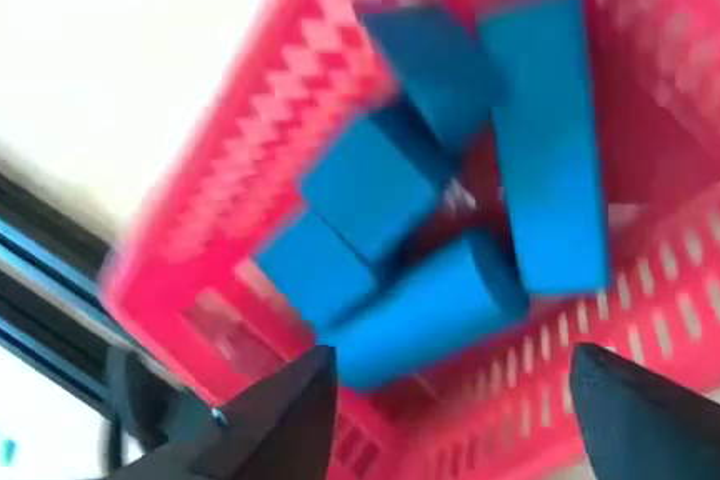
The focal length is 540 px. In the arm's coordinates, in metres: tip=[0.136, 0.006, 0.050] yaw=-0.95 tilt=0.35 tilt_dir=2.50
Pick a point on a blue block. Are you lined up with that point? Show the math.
Blue block: pixel (454, 300)
Where the gripper would land: (496, 294)
Offset right in the picture ~ -0.011 m
Offset up in the picture ~ -0.003 m
Picture right, in the arm's axes = (cos(yaw), sin(yaw)) = (cos(-0.95), sin(-0.95)) = (0.582, -0.813)
Picture up, in the arm's axes = (-sin(yaw), cos(yaw)) = (0.813, 0.582)
Move = offset right * picture right + offset up * picture up = -0.011 * (0.582, -0.813) + (-0.003) * (0.813, 0.582) = (-0.009, 0.007) m
New position = tip + move = (0.136, 0.006) + (-0.009, 0.007) = (0.127, 0.013) m
Distance to move = sqrt((-0.009)**2 + 0.007**2) = 0.011 m
Lined up (within 0.02 m)? 0.011 < 0.02, so yes
